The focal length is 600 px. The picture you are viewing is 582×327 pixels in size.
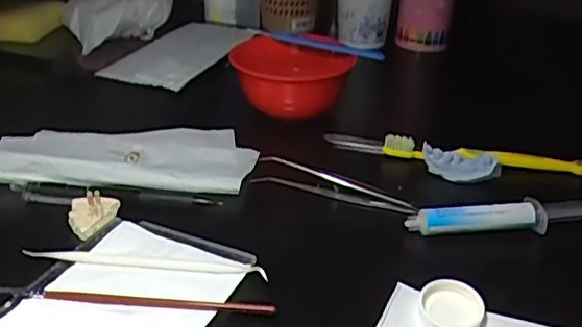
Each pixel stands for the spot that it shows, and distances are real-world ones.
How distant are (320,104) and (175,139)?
12.2cm

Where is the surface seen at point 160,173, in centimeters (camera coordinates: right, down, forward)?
(-9.2, 0.7, 42.1)

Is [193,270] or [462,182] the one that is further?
[462,182]

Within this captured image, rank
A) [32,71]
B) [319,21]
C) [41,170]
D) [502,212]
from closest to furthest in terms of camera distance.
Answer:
[502,212] → [41,170] → [32,71] → [319,21]

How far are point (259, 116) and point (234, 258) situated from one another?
0.191m

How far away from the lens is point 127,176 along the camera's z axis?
0.418 metres

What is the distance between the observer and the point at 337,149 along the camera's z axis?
1.614ft

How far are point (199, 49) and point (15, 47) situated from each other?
0.204 metres

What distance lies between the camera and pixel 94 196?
37.6 cm

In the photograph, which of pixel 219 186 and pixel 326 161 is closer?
pixel 219 186

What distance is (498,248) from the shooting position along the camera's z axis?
0.391 meters

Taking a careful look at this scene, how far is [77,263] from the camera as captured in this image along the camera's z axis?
0.343m

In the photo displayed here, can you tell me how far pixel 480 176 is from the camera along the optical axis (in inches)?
17.28

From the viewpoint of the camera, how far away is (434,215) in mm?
375

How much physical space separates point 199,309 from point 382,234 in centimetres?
14.8

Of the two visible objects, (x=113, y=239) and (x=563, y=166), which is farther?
(x=563, y=166)

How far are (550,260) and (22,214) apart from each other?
0.360 metres

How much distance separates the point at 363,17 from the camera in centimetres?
69.3

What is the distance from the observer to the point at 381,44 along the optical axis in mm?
715

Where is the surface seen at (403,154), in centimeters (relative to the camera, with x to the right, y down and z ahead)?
(8.8, -0.7, 46.9)

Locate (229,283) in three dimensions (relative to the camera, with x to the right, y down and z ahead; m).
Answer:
(-0.034, 0.068, 0.337)

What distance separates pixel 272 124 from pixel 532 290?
24.0 centimetres

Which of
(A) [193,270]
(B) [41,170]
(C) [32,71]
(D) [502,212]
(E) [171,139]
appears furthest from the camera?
(C) [32,71]
